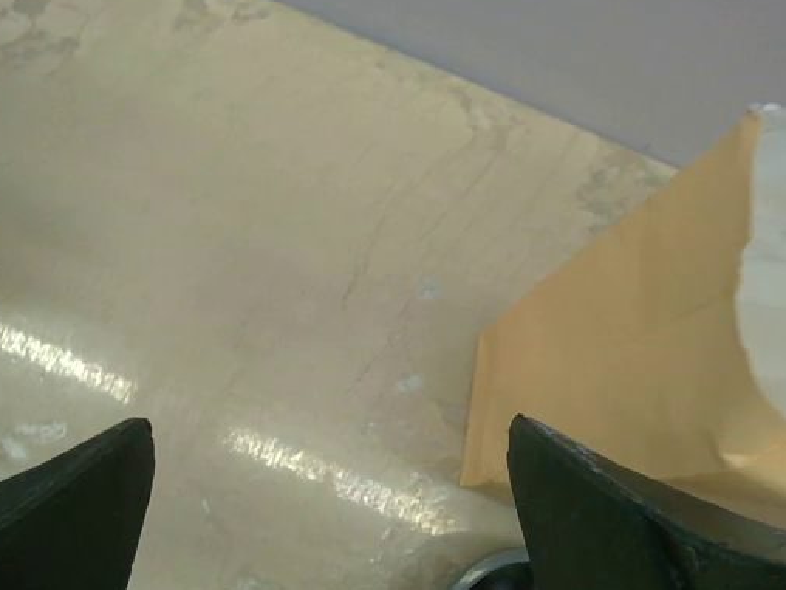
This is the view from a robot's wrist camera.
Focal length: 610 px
- Is the brown paper bag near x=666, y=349 left or right of the gripper, and by how much? Reply in plain English.
- The lateral shift required before the jaws line up with the brown paper bag is 117 mm right.
- How far ahead along the tool axis is the brown paper bag from the TCP? Reply in plain English.
- In the gripper's forward direction, the gap from the tips to the brown paper bag measures 56 mm.
